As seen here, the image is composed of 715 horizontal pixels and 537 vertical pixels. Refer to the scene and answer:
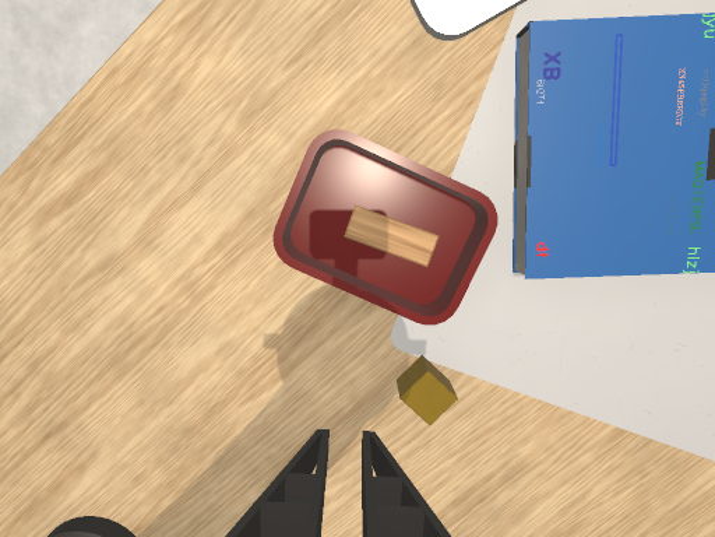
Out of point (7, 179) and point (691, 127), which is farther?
point (7, 179)

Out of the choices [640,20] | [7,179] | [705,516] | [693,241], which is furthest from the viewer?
[705,516]

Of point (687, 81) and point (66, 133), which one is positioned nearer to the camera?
point (687, 81)

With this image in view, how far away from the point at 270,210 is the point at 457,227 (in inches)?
5.36

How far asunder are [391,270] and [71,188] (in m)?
0.240

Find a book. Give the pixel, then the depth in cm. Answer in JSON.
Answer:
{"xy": [615, 147], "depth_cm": 29.5}

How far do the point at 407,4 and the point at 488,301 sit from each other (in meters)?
0.215

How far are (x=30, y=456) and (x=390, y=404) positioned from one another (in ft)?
0.955

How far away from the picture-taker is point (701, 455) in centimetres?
35.8

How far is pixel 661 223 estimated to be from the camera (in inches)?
11.92

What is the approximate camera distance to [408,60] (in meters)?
0.314

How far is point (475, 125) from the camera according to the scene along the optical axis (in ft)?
1.050

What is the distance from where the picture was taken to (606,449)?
358 mm

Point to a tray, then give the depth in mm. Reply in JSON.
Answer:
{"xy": [391, 199], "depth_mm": 326}

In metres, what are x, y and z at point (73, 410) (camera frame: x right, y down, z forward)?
(-0.223, 0.111, 0.358)

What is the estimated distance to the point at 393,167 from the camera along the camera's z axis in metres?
0.321

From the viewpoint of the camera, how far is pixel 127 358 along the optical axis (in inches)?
13.80

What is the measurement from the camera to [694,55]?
0.286m

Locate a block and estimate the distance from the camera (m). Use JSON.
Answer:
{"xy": [391, 235], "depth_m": 0.315}

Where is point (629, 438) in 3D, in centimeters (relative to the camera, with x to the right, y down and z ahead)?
(21.3, 13.3, 35.7)
